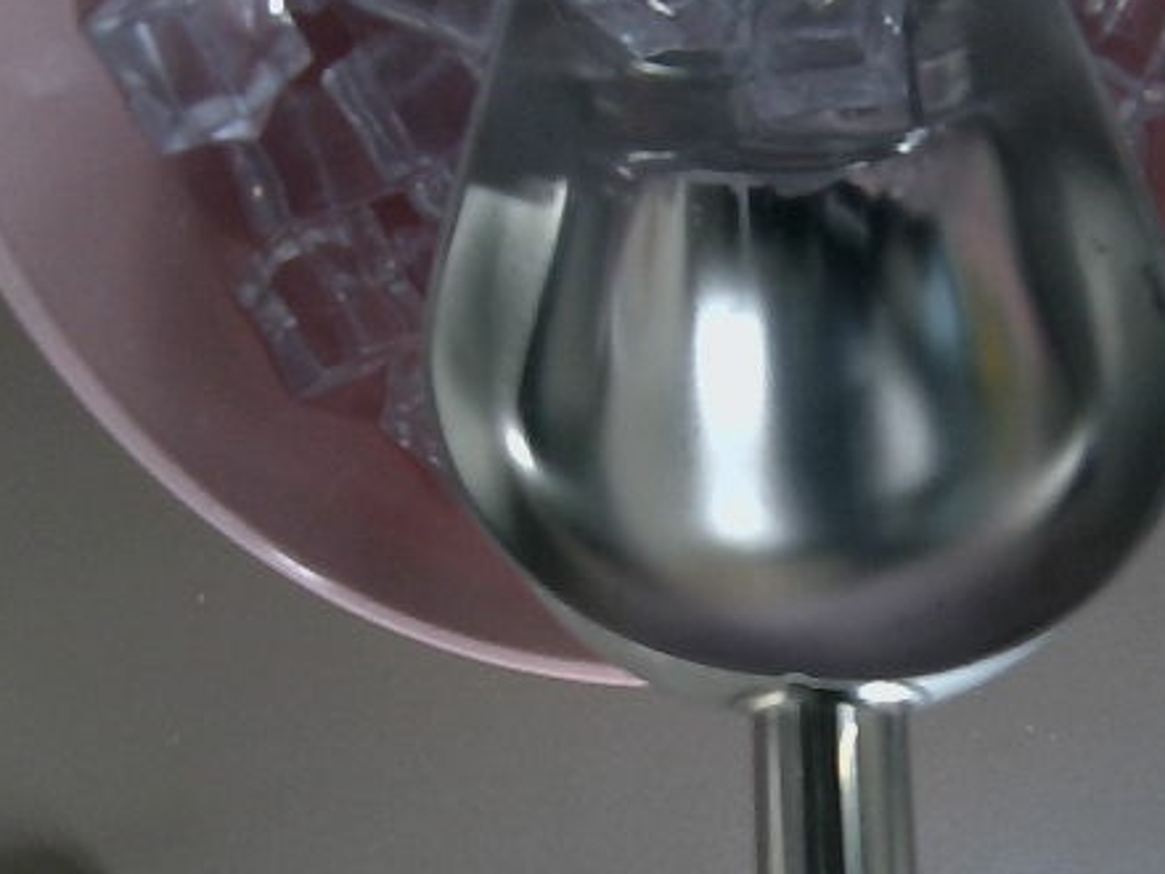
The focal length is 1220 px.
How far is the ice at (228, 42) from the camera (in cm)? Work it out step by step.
Physical size: about 2.9 cm
Opposite edges: (122, 92), (288, 15)
Size in the image = sqrt((288 - 122)^2 + (92 - 15)^2) = 183 px
Distance = focal length * physical size / size in the image = 1220 * 2.9 / 183 = 19.3 cm
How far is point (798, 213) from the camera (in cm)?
13.4
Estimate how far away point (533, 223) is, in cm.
14.4
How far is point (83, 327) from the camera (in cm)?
17.7
